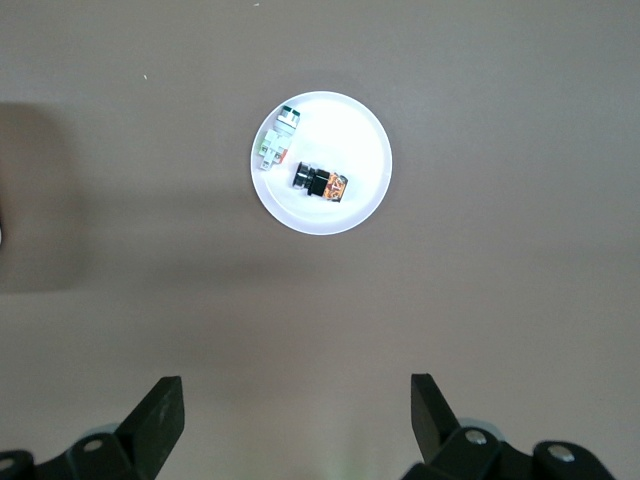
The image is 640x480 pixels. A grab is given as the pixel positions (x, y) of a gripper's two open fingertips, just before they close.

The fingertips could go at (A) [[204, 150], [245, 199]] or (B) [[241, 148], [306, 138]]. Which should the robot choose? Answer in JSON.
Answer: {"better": "B", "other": "misses"}

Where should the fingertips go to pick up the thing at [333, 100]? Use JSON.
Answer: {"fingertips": [[257, 206], [276, 194]]}

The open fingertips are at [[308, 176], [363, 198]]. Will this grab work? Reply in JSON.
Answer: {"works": false, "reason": "finger_hits_object"}

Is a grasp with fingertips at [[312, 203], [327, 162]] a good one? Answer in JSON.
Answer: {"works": true}

